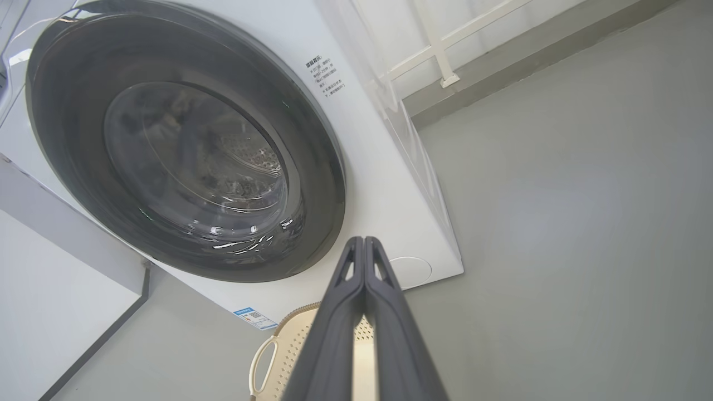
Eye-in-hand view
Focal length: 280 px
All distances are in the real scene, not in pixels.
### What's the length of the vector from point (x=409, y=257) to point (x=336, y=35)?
15.0 inches.

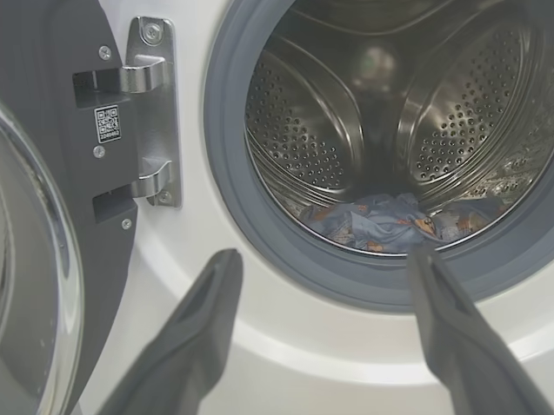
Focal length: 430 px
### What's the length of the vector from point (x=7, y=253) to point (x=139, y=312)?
6.8 inches.

